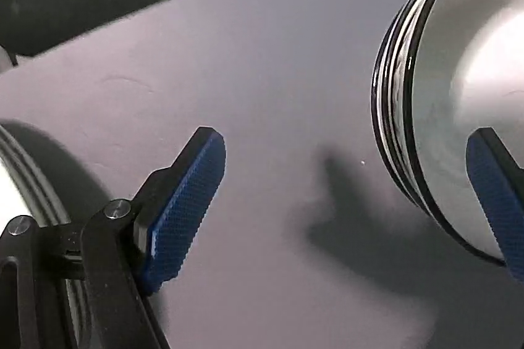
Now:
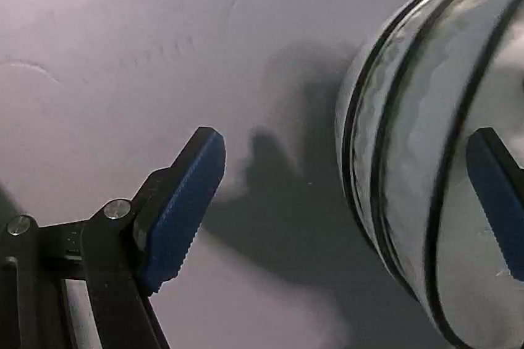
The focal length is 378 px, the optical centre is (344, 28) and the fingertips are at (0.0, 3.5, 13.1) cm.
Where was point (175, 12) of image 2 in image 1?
[242, 33]
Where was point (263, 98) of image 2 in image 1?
[323, 101]
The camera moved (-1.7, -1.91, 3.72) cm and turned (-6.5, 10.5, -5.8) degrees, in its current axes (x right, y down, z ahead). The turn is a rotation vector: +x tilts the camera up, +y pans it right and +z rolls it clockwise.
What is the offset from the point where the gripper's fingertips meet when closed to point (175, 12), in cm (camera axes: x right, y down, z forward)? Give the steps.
Same point in image 1: (242, 33)
Lens distortion: significant, but it mostly cancels in the depth
With the camera's turn undone = (242, 33) rotated by (6.5, -10.5, 5.8) degrees = (164, -26)
Shift in y = -26 - 12 = -38 px
Pixels from centre = -26 - 28 = -54 px
Depth = (focal length × move down - pixels from centre × move ahead) / shift = (378 × (-1.91) - (-54) × 3.72) / (-38) = (-721.98 - (-200.88)) / (-38) = -521.1 / (-38) = 13.7 cm
Right of the camera ≈ -6.6 cm
Down from the camera ≈ -0.7 cm
From the fingertips = (right, down, depth) - fingertips = (-6.6, -0.7, 13.7) - (0.0, 3.5, 13.1) = (-6.6, -4.2, 0.6) cm
Is that point where the fingertips would close? no
